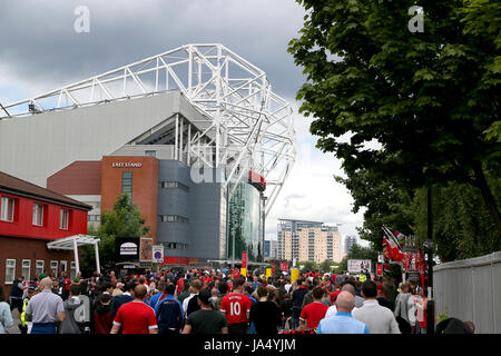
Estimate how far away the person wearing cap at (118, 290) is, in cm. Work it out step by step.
Opposite edges: (117, 282), (117, 295)
True size ≈ 28.5 cm
Size in pixels = 295 - 282 = 13 px
Focal length ≈ 610 px
Distance from the camera = focal length * true size / size in pixels = 610 * 28.5 / 13 = 1337.3 cm
